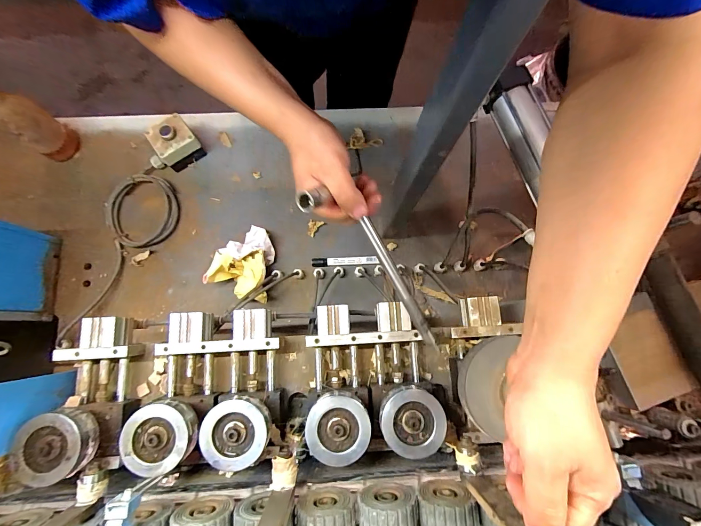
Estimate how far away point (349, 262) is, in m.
0.630
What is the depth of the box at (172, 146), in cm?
66.0
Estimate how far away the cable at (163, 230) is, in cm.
65.2
